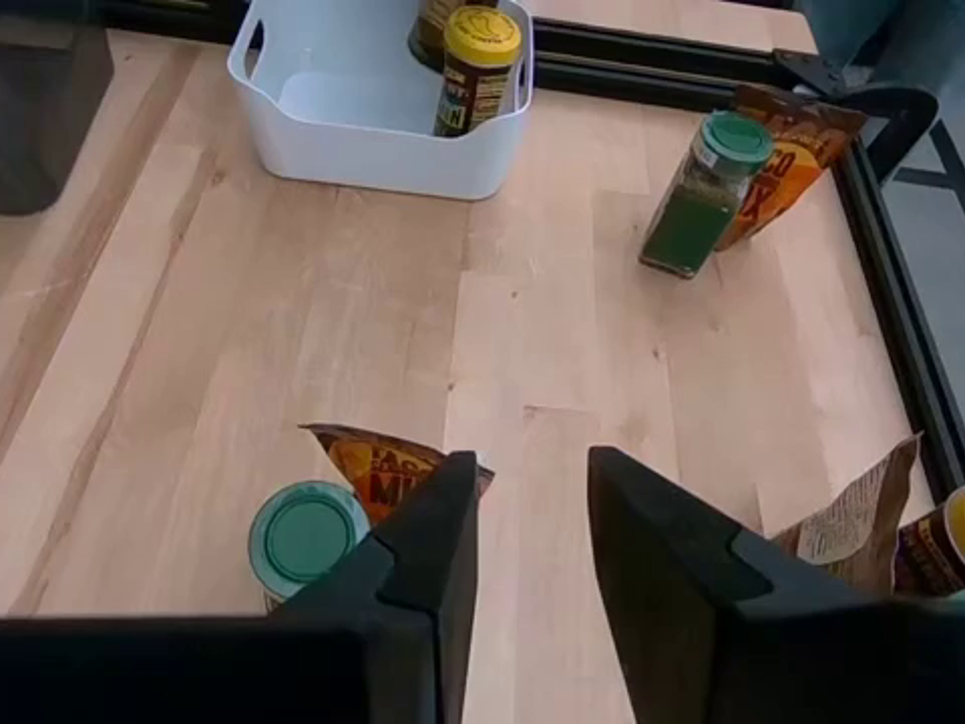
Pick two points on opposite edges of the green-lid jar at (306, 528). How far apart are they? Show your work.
Real span ≈ 4.3 cm
Endpoints: (252, 566), (353, 496)
Apparent span = √((353 − 252)² + (566 − 496)²) = 123 px
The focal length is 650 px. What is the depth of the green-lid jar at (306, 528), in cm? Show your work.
Distance from the camera = focal length × real span ÷ apparent span = 650 × 4.3 ÷ 123 = 22.7 cm
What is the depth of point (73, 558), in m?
0.325
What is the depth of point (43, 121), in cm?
41.0
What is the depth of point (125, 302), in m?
0.405
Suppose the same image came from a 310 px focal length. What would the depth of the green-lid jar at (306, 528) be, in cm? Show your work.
Distance from the camera = focal length × real span ÷ apparent span = 310 × 4.3 ÷ 123 = 10.8 cm
